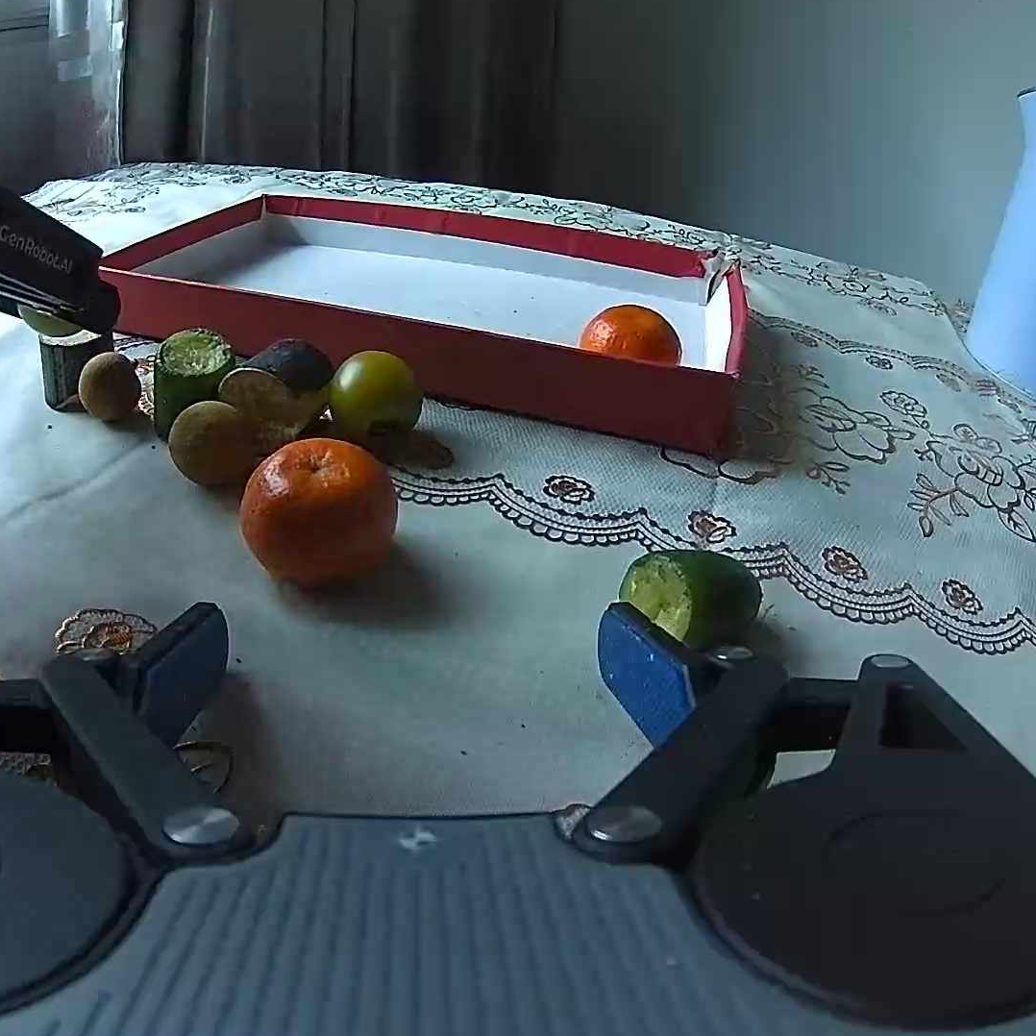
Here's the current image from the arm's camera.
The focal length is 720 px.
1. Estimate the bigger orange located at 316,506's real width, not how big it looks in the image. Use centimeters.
4.3 centimeters
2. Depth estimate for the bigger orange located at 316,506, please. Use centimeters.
The bigger orange located at 316,506 sits about 18.7 centimeters away.
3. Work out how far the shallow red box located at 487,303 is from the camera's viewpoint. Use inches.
15.5 inches.
